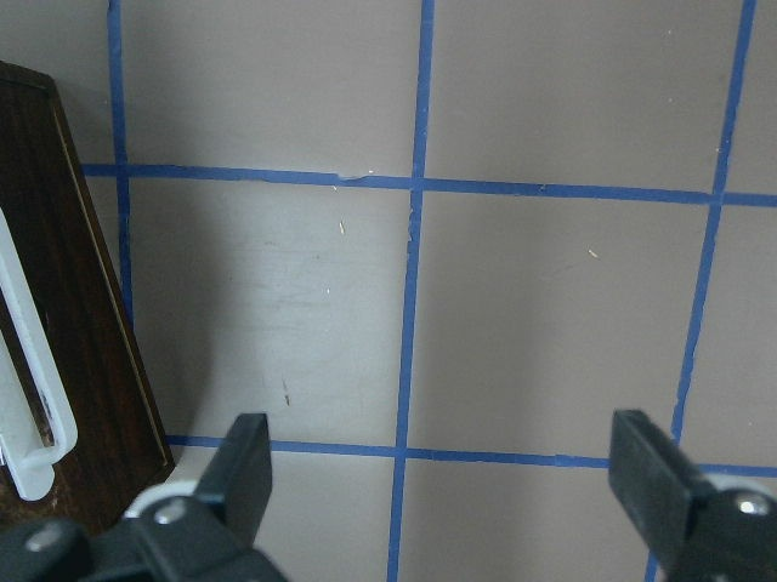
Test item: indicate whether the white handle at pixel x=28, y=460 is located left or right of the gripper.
Left.
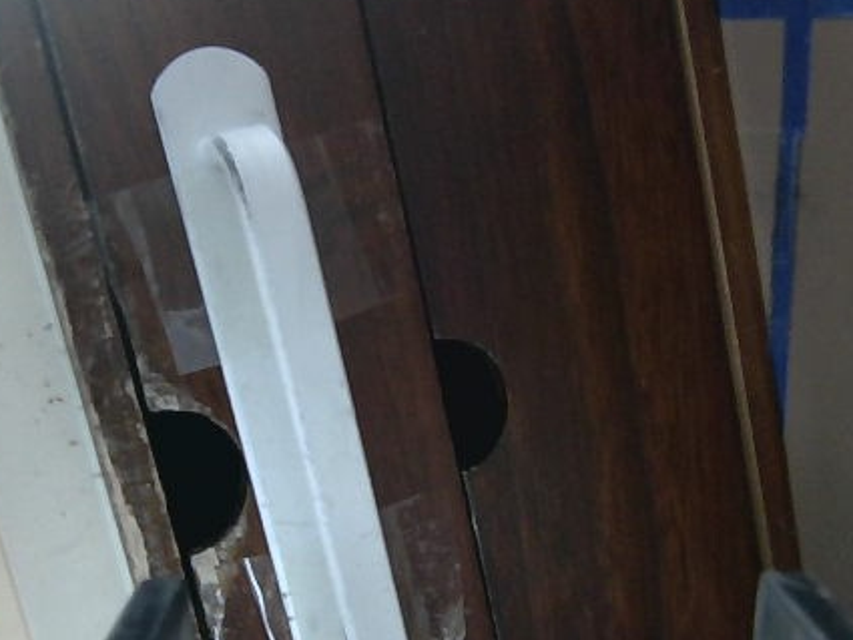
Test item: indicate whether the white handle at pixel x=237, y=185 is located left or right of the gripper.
Left.
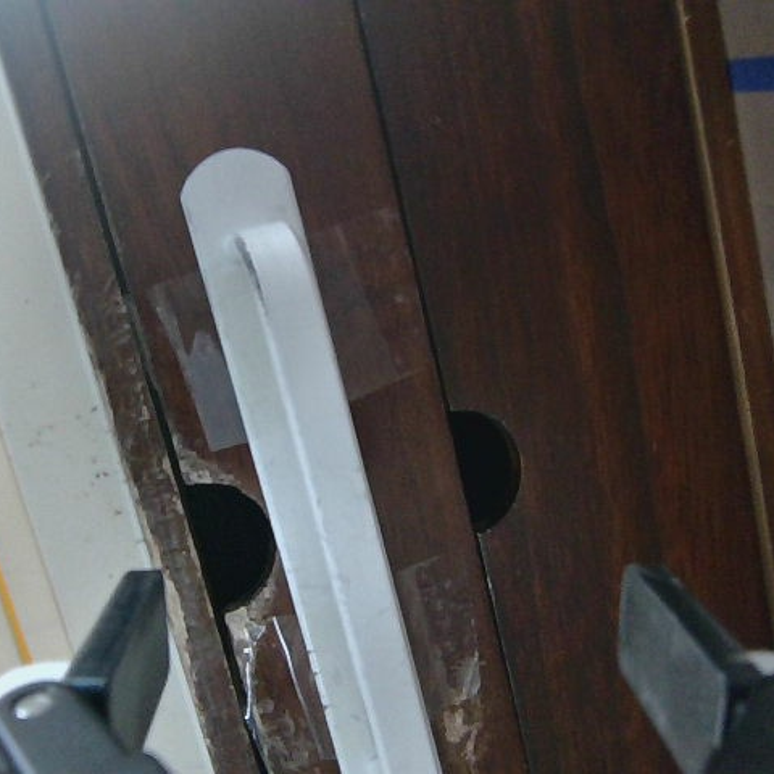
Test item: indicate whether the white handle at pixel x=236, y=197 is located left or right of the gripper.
Left.
